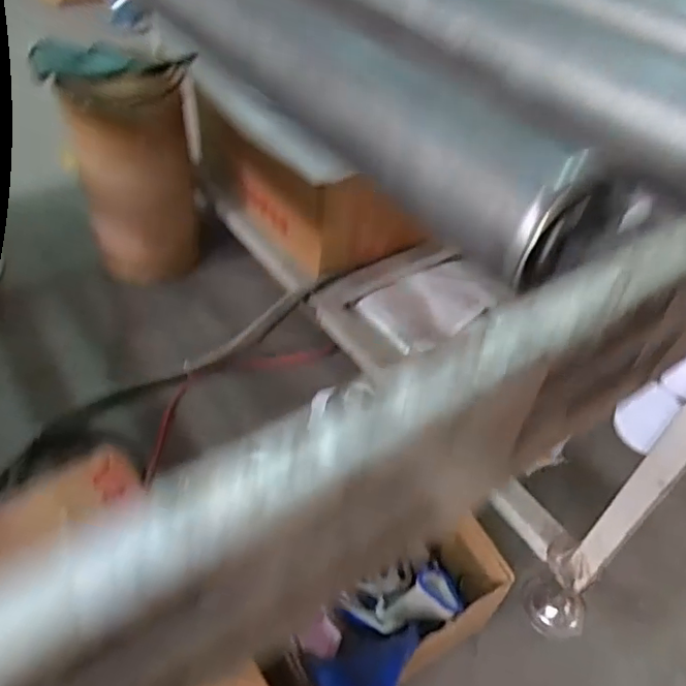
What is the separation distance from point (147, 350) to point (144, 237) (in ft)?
0.683

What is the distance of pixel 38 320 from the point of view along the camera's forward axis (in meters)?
1.022

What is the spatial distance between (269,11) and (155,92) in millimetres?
705

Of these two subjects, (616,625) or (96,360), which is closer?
(616,625)

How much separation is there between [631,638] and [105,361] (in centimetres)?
89.0

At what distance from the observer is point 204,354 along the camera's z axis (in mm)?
1028

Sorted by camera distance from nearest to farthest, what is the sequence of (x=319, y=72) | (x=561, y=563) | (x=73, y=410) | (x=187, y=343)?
(x=319, y=72) → (x=561, y=563) → (x=73, y=410) → (x=187, y=343)

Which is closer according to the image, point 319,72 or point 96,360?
point 319,72

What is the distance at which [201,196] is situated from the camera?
1.375 meters

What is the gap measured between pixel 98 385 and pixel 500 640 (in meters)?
0.721

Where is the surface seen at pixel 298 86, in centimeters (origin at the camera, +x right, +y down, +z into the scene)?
(-2.2, -12.5, 29.0)

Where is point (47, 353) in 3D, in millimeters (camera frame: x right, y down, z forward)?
(-493, 18, 996)

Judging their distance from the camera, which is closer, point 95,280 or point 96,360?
point 96,360

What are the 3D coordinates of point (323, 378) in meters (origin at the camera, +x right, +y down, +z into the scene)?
(-0.033, 0.062, 1.046)

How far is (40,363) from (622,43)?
36.87 inches

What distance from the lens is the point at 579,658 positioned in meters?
0.764

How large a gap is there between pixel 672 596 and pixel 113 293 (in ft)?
3.375

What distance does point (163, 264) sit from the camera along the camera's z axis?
112.1cm

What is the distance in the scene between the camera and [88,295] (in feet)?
3.554

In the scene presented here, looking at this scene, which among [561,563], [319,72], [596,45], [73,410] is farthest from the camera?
[73,410]

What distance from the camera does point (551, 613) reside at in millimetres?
793

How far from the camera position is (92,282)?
111.6cm

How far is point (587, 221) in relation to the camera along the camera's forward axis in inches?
8.19
